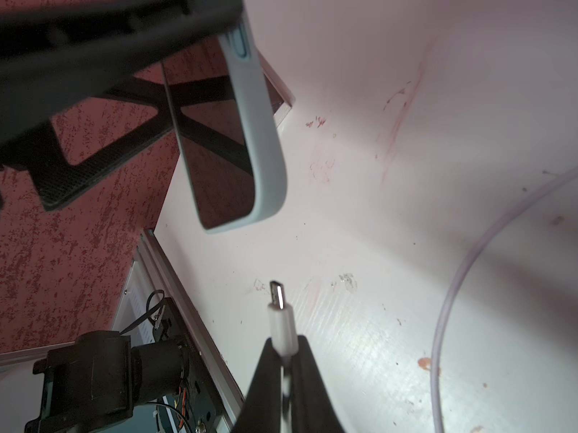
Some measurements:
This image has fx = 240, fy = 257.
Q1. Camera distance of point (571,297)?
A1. 0.127 meters

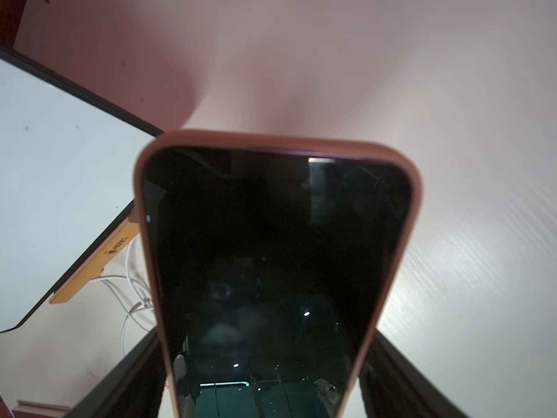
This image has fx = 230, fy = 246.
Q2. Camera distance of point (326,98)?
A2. 0.196 meters

